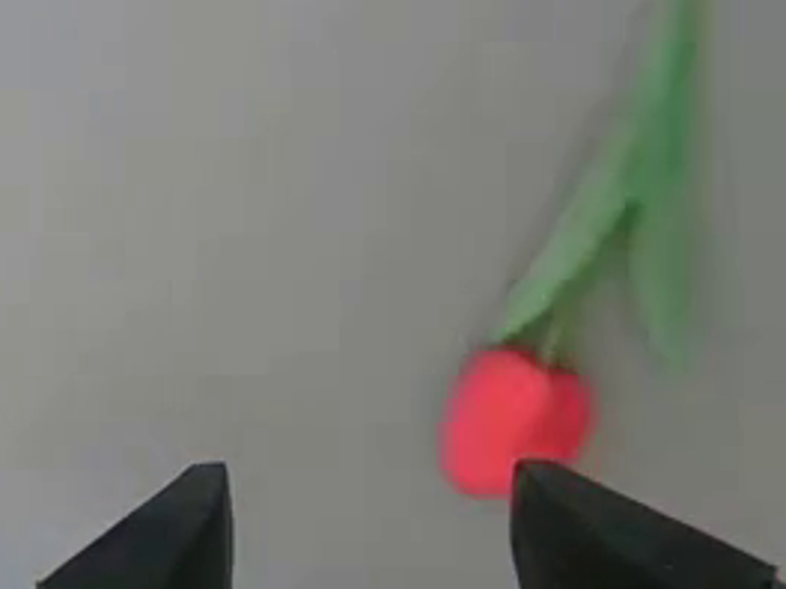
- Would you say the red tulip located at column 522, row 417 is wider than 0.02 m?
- Yep
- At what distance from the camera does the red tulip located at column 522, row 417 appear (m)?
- Approximately 0.274 m
